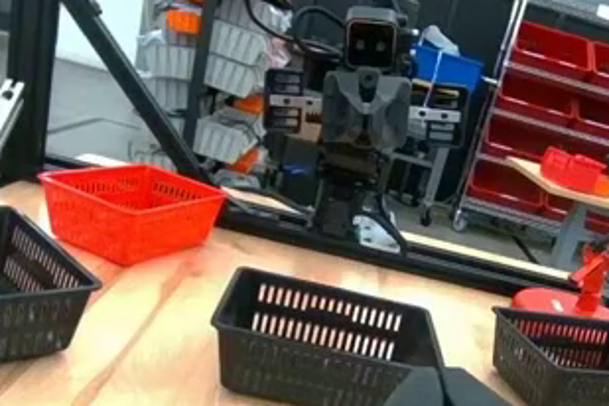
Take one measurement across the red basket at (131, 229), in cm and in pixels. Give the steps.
Real size ≈ 15.4 cm
Edges: (51, 222), (220, 207)
Size in the image = √((220 - 51)² + (222 - 207)²) = 170 px
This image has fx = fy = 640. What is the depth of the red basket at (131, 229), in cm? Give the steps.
Distance = focal length · real size / size in the image = 640 · 15.4 / 170 = 58.0 cm
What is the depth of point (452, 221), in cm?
426.4
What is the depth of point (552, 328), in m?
0.58
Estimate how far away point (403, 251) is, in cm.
75.9
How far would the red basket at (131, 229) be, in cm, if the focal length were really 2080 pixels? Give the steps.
Distance = focal length · real size / size in the image = 2080 · 15.4 / 170 = 188.4 cm
